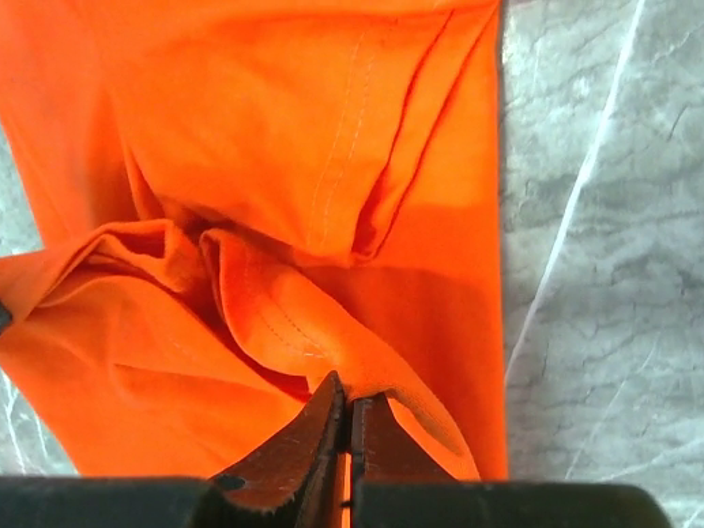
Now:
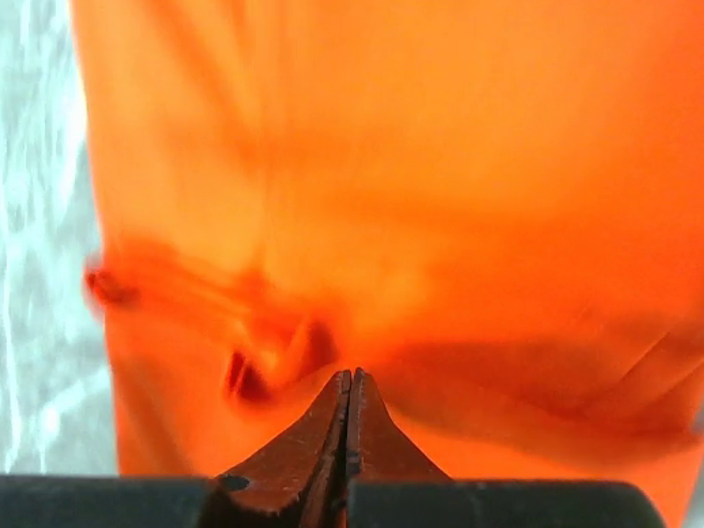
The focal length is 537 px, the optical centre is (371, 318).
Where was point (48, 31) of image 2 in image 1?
out of view
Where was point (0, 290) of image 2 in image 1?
out of view
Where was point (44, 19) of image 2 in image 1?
out of view
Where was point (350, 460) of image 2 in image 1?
on the gripper
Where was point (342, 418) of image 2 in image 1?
on the gripper
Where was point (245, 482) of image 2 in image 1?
on the gripper
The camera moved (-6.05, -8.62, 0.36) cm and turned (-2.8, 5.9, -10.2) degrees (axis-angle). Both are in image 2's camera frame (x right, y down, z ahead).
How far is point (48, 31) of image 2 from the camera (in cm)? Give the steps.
In image 1: out of view, so can't triangulate
Estimated depth ≈ 19.0 cm
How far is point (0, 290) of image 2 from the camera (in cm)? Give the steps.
In image 1: out of view, so can't triangulate
Estimated depth ≈ 25.8 cm
